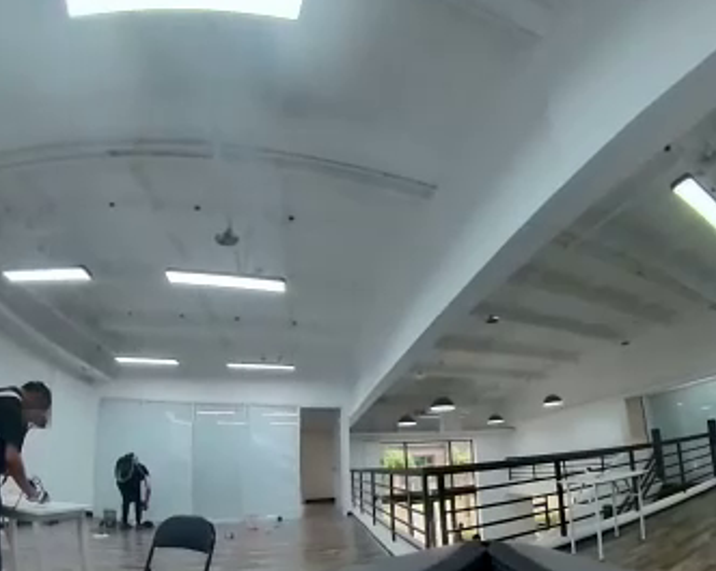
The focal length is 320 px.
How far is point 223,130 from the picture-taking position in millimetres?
2758

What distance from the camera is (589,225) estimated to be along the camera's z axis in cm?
285.3

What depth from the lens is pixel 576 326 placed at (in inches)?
183.06

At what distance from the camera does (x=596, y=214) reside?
2.726 m

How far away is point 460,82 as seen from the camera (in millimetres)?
2190

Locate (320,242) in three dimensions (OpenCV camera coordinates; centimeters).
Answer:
(-44.2, -50.3, 410.4)

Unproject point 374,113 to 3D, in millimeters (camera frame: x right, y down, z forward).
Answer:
(57, -1299, 2523)

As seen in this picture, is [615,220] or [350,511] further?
[350,511]

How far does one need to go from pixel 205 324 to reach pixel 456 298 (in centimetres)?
520.7

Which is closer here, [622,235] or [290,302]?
[622,235]

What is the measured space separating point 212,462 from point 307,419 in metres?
1.878

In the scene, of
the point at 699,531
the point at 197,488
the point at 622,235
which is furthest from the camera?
the point at 197,488

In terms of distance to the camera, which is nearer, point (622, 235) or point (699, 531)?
point (699, 531)

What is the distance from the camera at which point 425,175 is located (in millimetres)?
2962

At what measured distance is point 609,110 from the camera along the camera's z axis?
1.025 meters

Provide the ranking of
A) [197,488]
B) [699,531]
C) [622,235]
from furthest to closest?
[197,488]
[622,235]
[699,531]

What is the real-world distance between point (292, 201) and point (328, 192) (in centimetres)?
40.0

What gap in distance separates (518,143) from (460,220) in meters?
0.761

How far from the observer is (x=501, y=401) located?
5.522 metres

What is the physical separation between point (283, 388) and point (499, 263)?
534.0cm

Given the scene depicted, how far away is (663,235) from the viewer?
282.6cm

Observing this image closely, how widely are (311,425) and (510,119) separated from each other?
234.38 inches

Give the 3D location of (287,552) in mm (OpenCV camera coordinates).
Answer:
(-1099, 3036, 3231)
